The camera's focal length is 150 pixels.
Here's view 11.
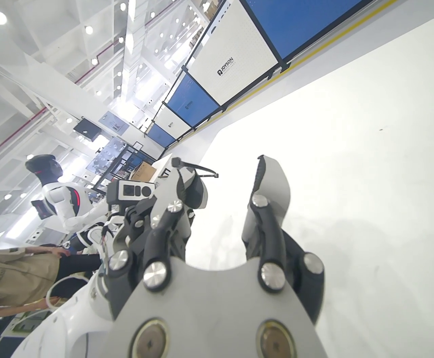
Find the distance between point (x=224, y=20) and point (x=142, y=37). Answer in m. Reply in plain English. Roughly 3.58 metres in a straight line.
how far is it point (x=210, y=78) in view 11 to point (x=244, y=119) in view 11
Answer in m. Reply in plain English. Just about 2.38 metres.
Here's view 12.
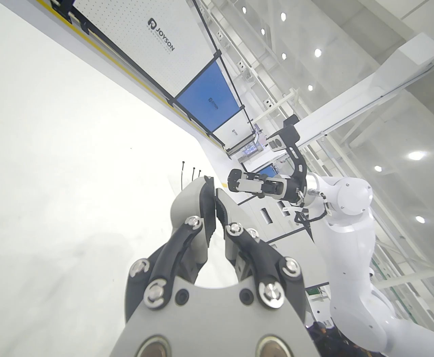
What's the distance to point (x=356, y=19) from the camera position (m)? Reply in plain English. Close to 2.28 metres.
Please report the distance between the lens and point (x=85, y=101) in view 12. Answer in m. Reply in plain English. About 0.26 metres.
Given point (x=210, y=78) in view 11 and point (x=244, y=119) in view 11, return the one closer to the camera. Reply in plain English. Point (x=244, y=119) in view 11 is nearer the lens.
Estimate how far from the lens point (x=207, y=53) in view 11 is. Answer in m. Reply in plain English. It's about 2.22 metres away.
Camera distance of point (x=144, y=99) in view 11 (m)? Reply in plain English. Point (x=144, y=99) in view 11 sits about 4.94 metres away.
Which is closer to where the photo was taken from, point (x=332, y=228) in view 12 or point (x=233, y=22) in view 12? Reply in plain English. It's point (x=332, y=228) in view 12.
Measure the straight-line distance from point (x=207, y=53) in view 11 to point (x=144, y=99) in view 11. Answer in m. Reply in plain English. Looks like 3.69 metres.
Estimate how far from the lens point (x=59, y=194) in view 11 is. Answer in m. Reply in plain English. The camera is 1.01 metres from point (x=59, y=194) in view 11.
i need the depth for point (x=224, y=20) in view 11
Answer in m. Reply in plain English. About 1.85 metres.
